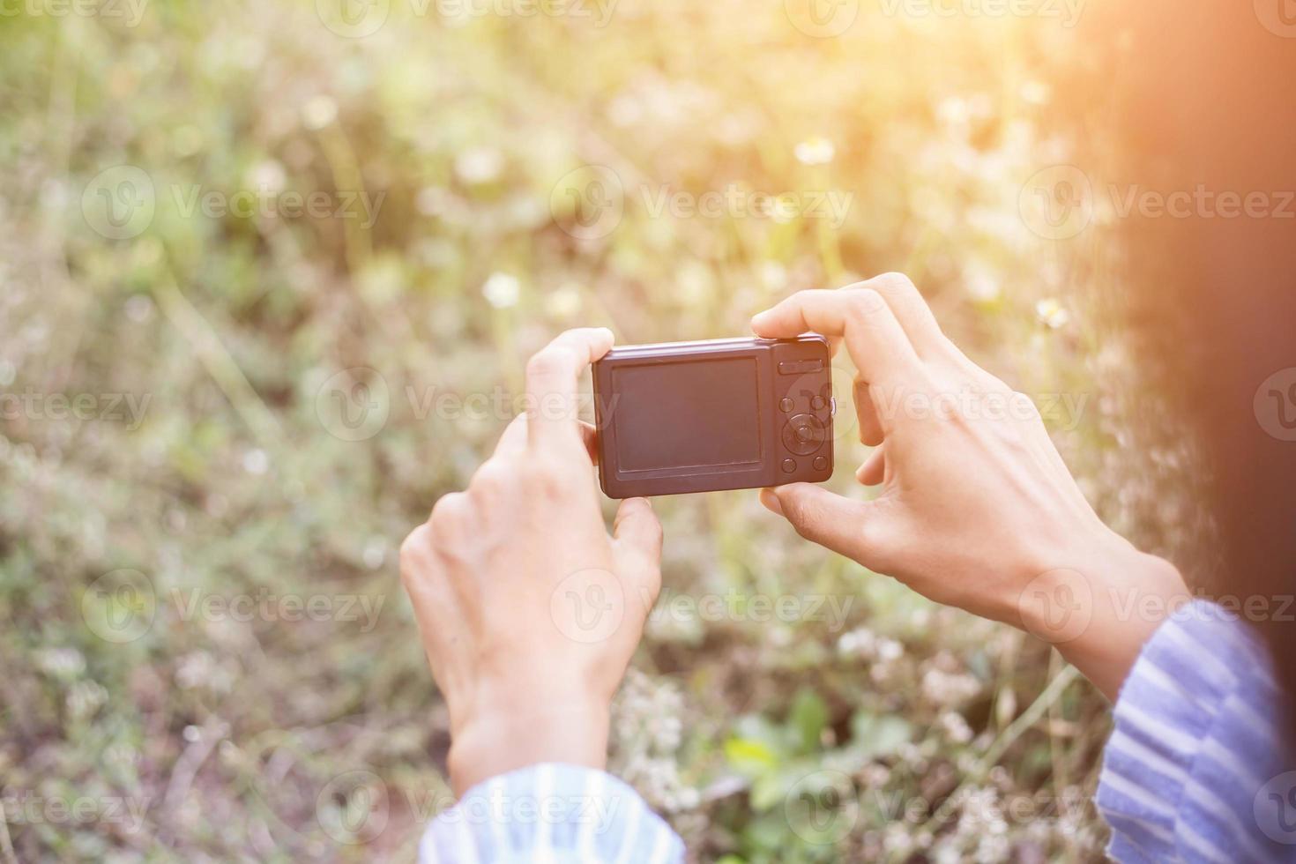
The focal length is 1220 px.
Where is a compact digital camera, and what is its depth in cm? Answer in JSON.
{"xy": [713, 414], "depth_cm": 48.9}
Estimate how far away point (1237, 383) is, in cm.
46.5
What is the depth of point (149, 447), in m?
0.715
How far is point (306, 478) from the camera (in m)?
0.719
